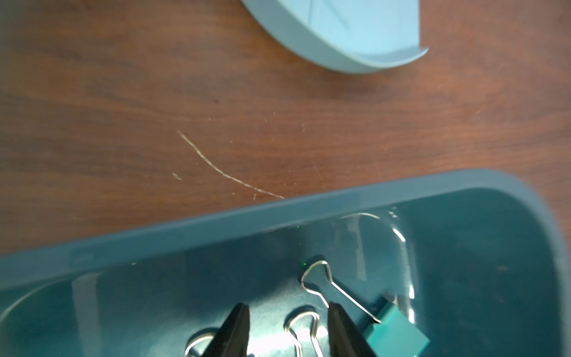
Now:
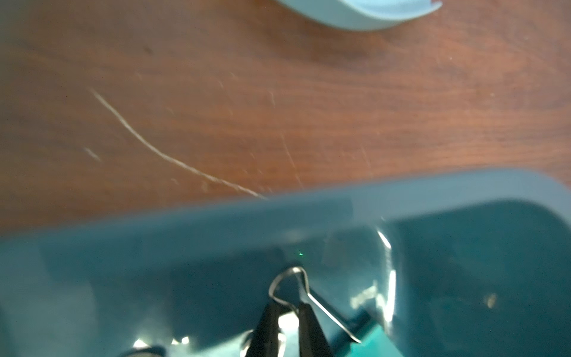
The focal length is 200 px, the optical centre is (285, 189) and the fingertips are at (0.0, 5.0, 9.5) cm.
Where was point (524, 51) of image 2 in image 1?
[501, 76]
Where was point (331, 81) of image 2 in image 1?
[346, 111]
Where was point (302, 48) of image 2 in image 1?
[324, 89]
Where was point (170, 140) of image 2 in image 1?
[230, 164]
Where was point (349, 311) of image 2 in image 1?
[369, 297]
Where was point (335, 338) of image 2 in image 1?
[360, 320]
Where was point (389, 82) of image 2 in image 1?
[392, 109]
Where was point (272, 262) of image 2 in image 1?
[301, 255]
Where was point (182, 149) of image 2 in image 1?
[238, 170]
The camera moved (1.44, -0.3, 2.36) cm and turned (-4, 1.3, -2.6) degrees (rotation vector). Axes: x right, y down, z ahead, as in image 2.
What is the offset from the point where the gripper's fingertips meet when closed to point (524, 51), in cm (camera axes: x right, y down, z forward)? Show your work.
Match in image 1: (501, 76)
Lens distortion: small
Corrected for the turn = (501, 76) rotated by (4, -1.3, 2.6) degrees = (505, 70)
Shift in x = 505 - 524 = -19 px
Pixels from centre = 505 - 285 = 220 px
Depth = (focal length * move right - pixels from centre * move ahead) / shift = (200 * 1.44 - 220 * 2.36) / (-19) = (288 - 519.2) / (-19) = -231.2 / (-19) = 12.2 cm
Right of the camera ≈ 14.5 cm
Down from the camera ≈ -7.9 cm
From the fingertips = (right, down, depth) - fingertips = (14.5, -7.9, 12.2) - (0.0, 5.0, 9.5) = (14.5, -12.9, 2.7) cm
Between the fingers? no
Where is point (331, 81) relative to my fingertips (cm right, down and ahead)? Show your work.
Match in image 1: (346, 111)
Lens distortion: small
Corrected for the turn = (346, 111) rotated by (4, -1.3, 2.6) degrees = (347, 98)
Shift in y = 98 - 81 = 17 px
Pixels from centre = 98 - 189 = -91 px
Depth = (focal length * move down - pixels from centre * move ahead) / shift = (200 * (-0.3) - (-91) * 2.36) / 17 = (-60 - (-214.76)) / 17 = 154.76 / 17 = 9.1 cm
Right of the camera ≈ 2.1 cm
Down from the camera ≈ -4.6 cm
From the fingertips = (right, down, depth) - fingertips = (2.1, -4.6, 9.1) - (0.0, 5.0, 9.5) = (2.1, -9.6, -0.4) cm
Between the fingers? no
